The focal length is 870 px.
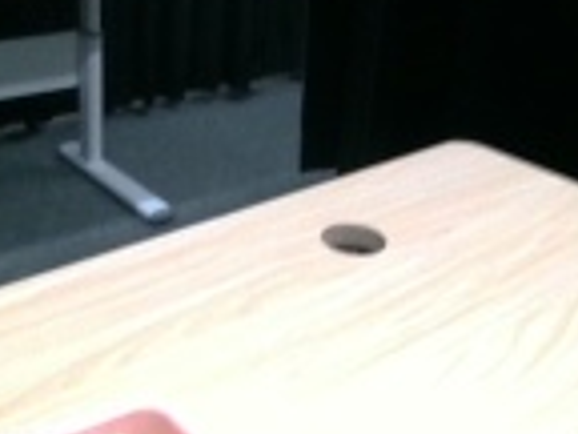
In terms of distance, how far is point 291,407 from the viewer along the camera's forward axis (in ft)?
1.618

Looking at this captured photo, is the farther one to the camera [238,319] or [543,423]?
[238,319]

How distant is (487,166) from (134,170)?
174.7 cm

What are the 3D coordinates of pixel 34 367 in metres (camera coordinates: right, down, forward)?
(-0.148, 0.087, 0.501)

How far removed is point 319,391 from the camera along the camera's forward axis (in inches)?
19.97

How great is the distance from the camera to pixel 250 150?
2.638m

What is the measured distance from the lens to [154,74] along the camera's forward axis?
111.13 inches

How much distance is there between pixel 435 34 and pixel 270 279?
1457mm

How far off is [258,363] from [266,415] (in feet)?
0.152

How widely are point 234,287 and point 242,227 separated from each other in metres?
0.085

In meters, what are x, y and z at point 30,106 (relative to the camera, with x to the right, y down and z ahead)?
(-0.808, -0.344, 2.651)

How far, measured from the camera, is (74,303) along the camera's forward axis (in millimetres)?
562

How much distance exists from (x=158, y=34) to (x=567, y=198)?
7.141ft

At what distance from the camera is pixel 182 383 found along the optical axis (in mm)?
502

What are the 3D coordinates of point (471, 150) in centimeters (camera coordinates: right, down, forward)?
(17.5, -6.5, 85.5)

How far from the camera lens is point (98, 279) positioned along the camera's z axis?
1.938ft

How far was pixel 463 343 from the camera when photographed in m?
0.564

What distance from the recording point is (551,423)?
0.504 meters

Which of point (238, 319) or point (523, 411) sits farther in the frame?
point (238, 319)

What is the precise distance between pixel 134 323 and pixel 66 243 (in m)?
1.550
